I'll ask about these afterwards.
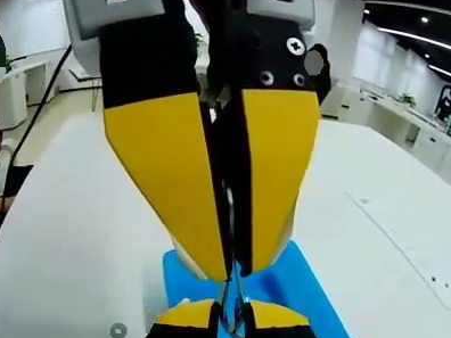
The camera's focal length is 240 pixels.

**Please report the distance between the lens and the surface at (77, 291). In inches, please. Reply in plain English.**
The camera depth at the surface at (77, 291) is 7.0 inches.

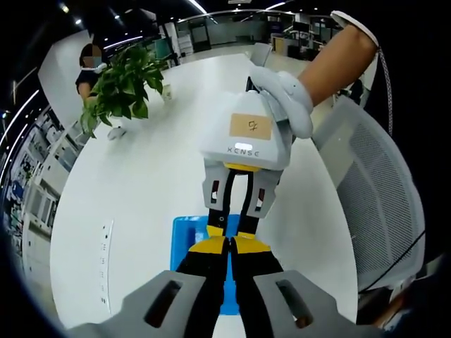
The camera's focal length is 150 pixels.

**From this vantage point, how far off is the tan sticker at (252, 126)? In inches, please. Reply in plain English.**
The tan sticker at (252, 126) appears at a camera distance of 3.5 inches.

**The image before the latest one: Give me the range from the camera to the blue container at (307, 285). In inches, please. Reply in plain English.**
The camera sees the blue container at (307, 285) at a depth of 6.8 inches.

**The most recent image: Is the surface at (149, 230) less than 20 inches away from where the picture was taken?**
Yes

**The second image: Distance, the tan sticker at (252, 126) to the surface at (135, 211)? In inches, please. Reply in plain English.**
A string stretched from the tan sticker at (252, 126) to the surface at (135, 211) would measure 14.3 inches.

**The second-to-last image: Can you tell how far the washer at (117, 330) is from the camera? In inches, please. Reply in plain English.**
The washer at (117, 330) has a depth from the camera of 6.1 inches.

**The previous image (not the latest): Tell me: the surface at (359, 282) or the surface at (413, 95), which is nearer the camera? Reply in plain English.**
Of the surface at (359, 282) and the surface at (413, 95), nearest the camera position is the surface at (359, 282).

